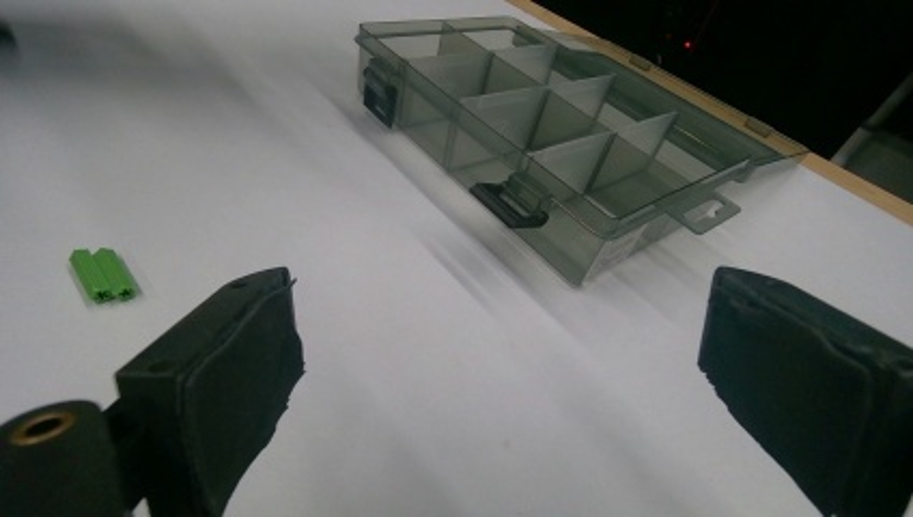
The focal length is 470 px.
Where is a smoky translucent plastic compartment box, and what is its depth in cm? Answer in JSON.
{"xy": [595, 158], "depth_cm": 23.8}
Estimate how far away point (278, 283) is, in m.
0.084
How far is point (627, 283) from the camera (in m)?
0.222
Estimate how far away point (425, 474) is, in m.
0.142
